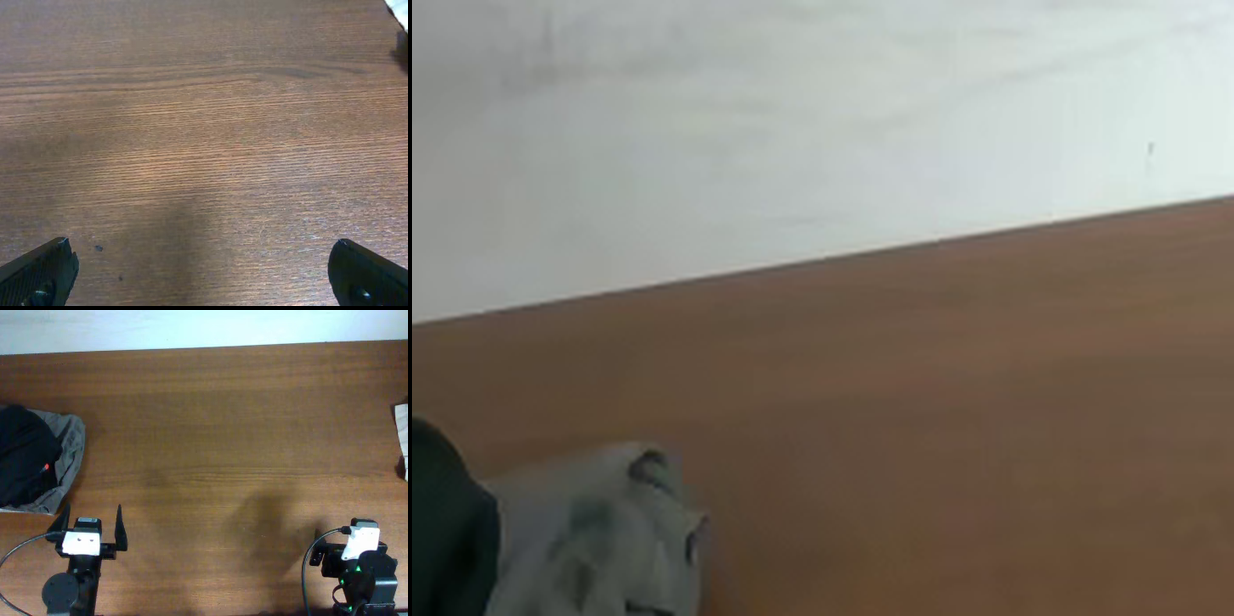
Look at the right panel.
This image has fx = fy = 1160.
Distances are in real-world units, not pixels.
how far between the point at 459,247 and the point at 1175,375
A rough figure will do. Tell me briefly. ~384 millimetres
Distance from the point at 965,94 to the point at 482,136? A rough figure will do. Tell me briefly. They're about 246 millimetres apart.
I'm trying to figure out if the point at 555,275 or the point at 1175,375 is closer to the camera. Which? Tell me briefly. That's the point at 1175,375.
camera to the point at 787,378 distance pls
A rough figure will do. Tell me briefly. About 518 millimetres.
Work out how far the point at 459,247 is from the camera's viewpoint. A rough figure will do. Tell me briefly. 639 millimetres, roughly.
Say how far the point at 1011,322 is from the point at 787,378. A rough figure will do. Tell me briefly. The distance is about 105 millimetres.
Which one is more in the foreground, the point at 1011,322 or the point at 482,136? Tell me briefly. The point at 1011,322, I think.
How far is the point at 965,94 from me, looking through this camera? A rough figure will do. Tell me briefly. It's 593 millimetres away.
